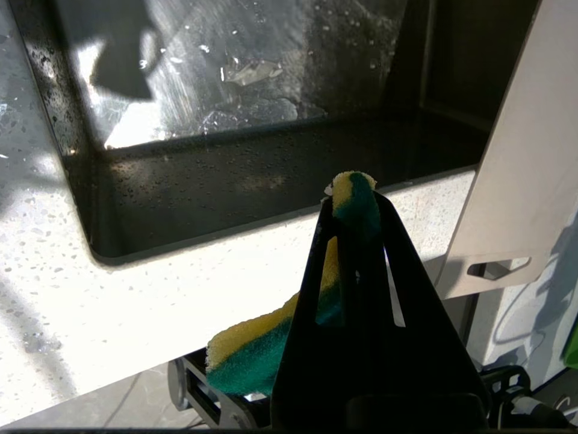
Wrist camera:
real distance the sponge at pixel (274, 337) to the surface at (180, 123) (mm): 397
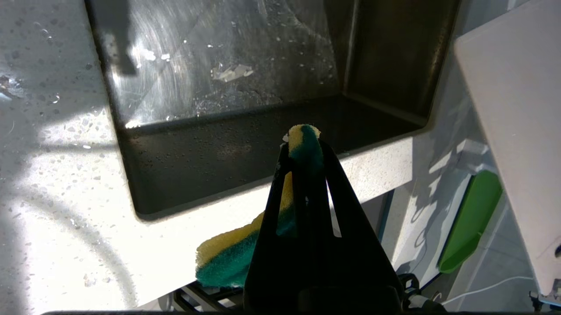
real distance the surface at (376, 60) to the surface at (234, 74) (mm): 299
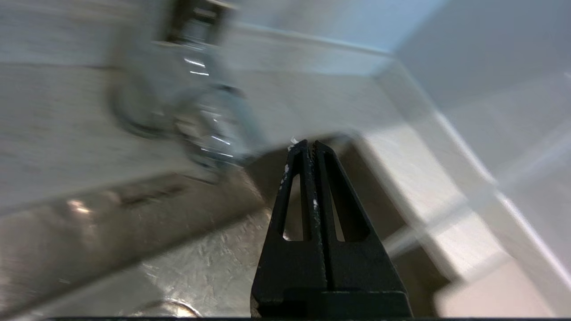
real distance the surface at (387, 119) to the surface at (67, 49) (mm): 428
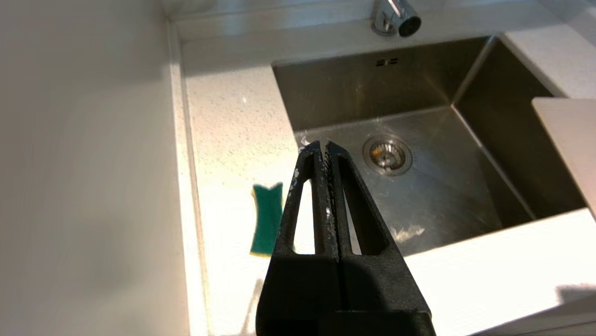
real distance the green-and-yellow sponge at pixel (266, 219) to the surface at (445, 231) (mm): 429
